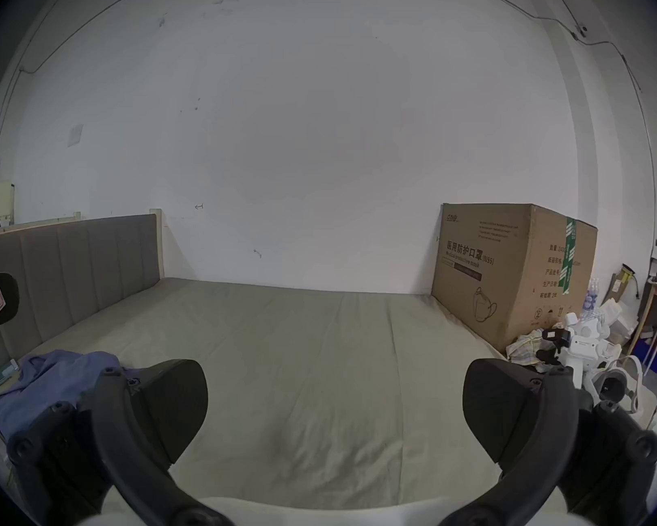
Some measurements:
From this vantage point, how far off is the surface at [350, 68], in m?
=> 0.893
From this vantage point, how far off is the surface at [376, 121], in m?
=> 0.967
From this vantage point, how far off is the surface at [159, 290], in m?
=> 0.912
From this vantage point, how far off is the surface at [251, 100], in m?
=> 0.933
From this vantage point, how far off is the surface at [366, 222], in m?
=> 1.090
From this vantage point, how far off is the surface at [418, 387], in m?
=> 0.479
